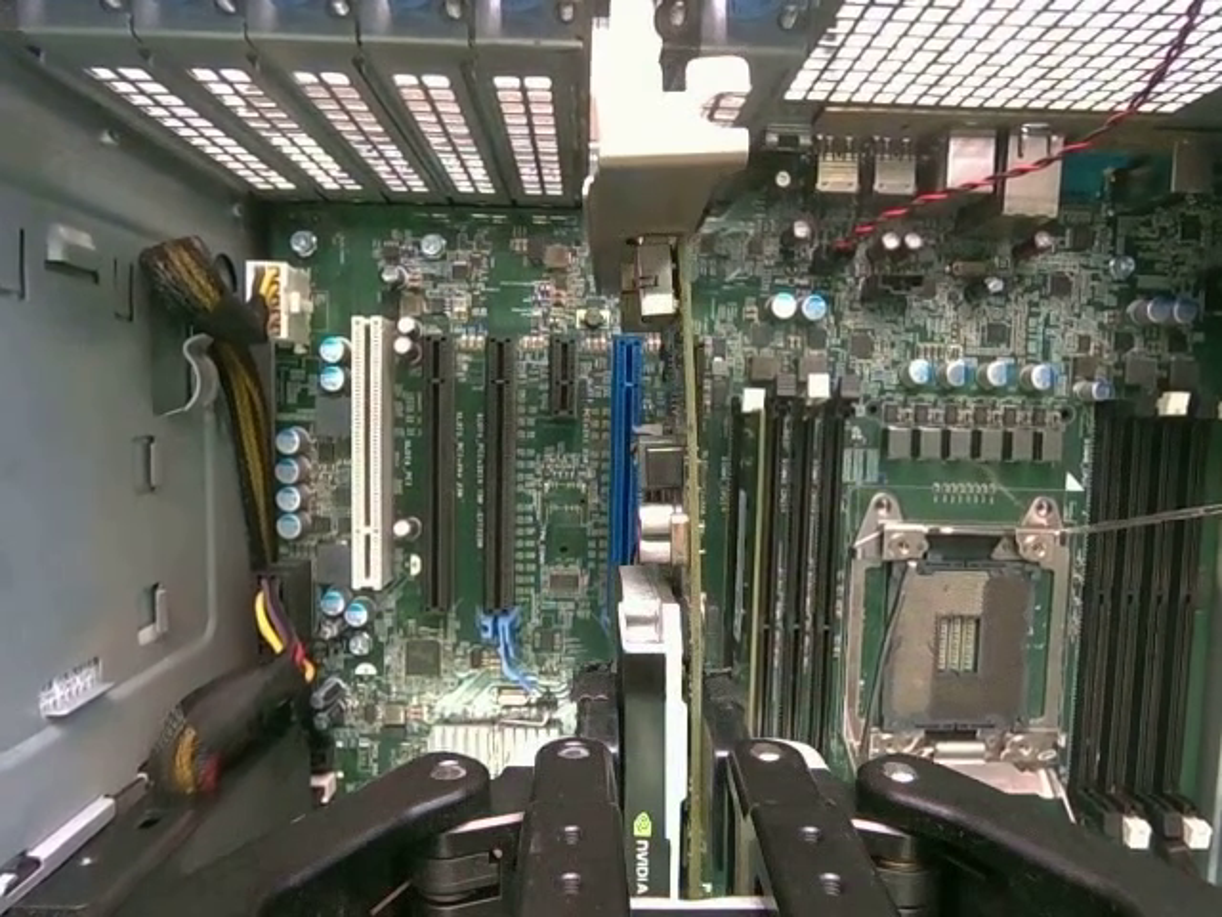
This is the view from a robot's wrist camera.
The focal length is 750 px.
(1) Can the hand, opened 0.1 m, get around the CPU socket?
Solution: yes
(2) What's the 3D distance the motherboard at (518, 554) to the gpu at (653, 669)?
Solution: approx. 0.126 m
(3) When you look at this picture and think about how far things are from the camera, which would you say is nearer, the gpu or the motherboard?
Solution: the gpu
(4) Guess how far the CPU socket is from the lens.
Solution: approx. 0.257 m
